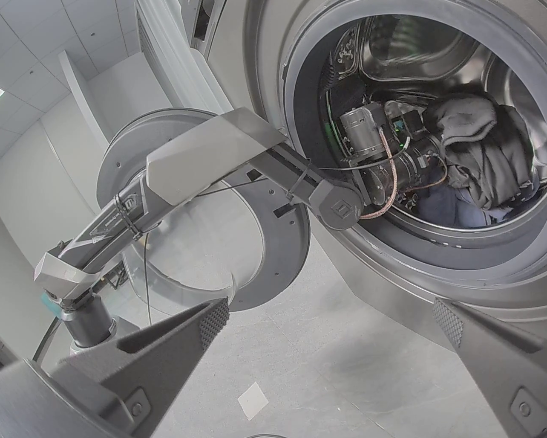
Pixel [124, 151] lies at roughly 13.9 inches from the camera.
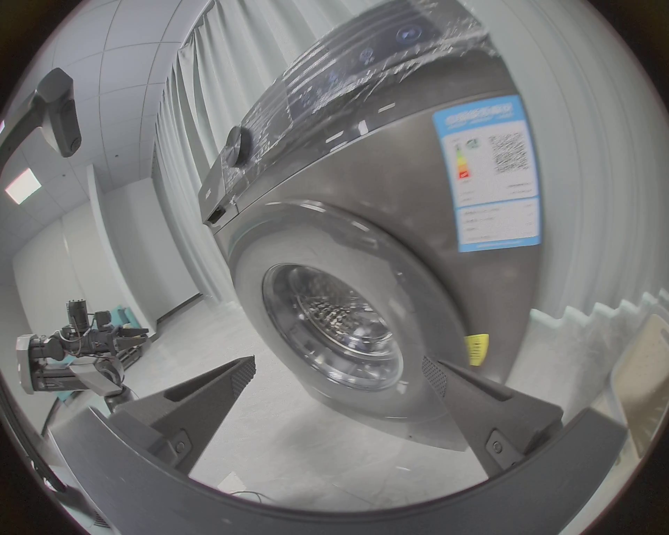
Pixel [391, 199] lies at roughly 5.8 inches from the camera.
